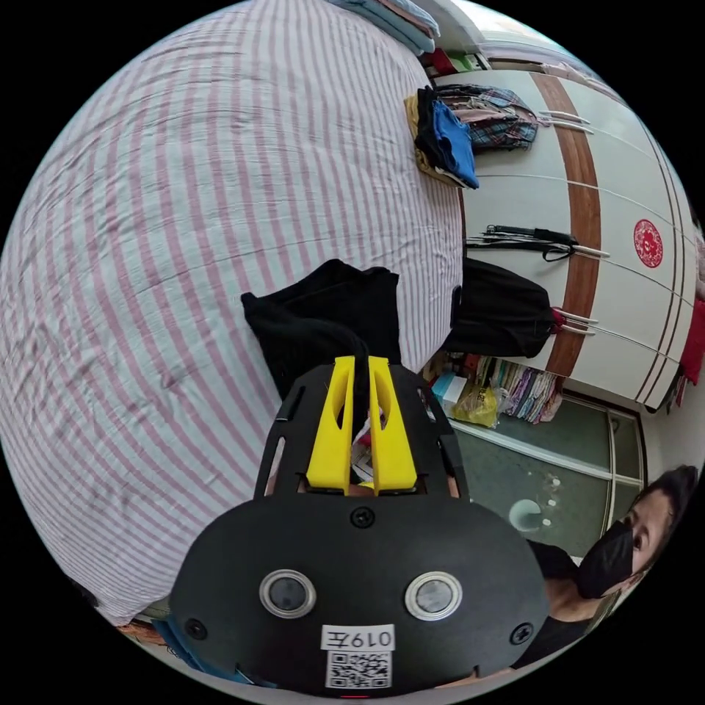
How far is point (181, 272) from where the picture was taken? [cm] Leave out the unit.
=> 19.7
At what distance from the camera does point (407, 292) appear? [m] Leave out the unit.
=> 0.593
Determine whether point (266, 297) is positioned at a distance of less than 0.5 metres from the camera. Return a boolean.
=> True
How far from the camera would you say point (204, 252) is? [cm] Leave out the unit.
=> 21.1
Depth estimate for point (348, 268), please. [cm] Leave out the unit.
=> 37.9
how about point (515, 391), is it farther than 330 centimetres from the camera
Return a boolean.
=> False
